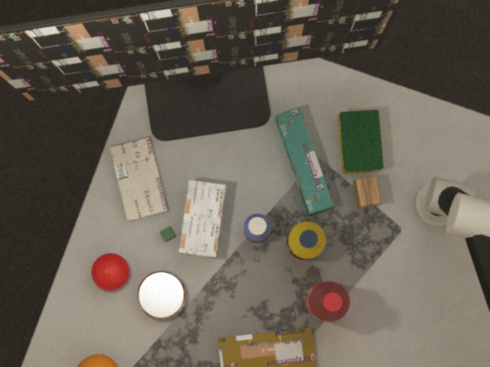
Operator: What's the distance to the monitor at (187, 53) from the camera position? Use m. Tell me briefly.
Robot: I'd say 1.32 m.
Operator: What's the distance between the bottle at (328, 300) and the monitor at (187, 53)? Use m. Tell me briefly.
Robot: approx 0.45 m
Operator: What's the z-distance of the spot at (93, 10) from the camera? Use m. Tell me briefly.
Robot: Approximately 2.28 m.
